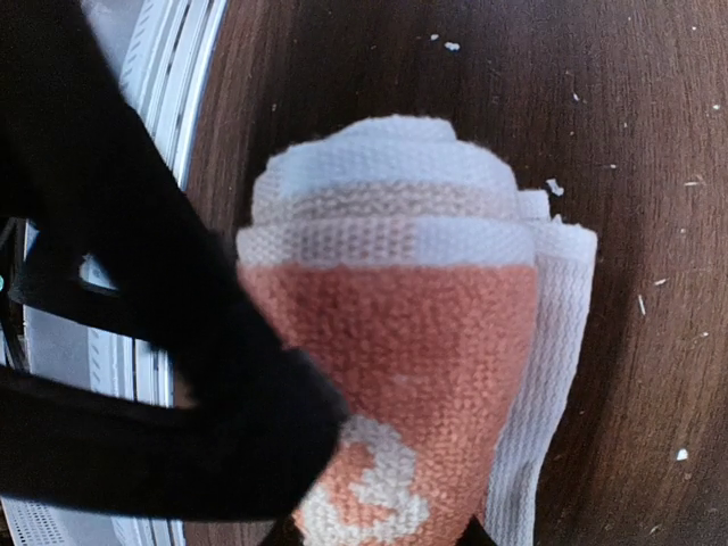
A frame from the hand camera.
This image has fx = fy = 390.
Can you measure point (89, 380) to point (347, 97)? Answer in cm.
That's roughly 29.0 centimeters.
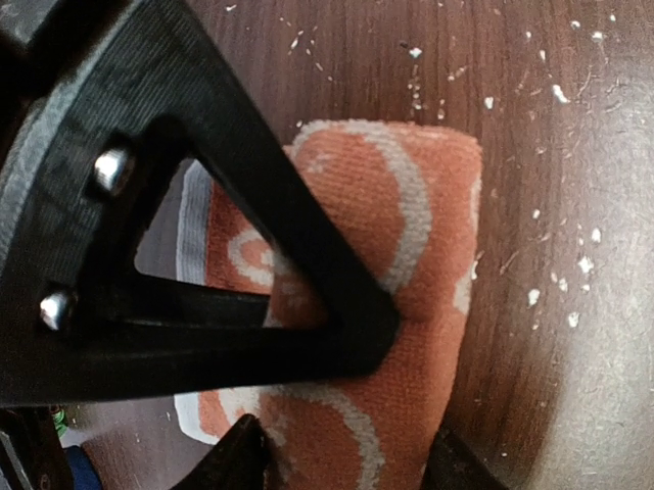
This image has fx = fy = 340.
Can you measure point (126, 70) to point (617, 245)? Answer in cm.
That's roughly 10.8 centimeters.
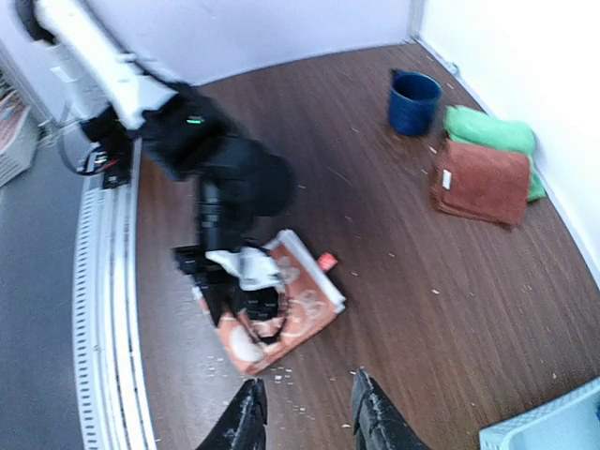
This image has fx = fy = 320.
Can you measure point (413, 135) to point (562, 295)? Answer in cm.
That's roughly 37.0 centimeters.
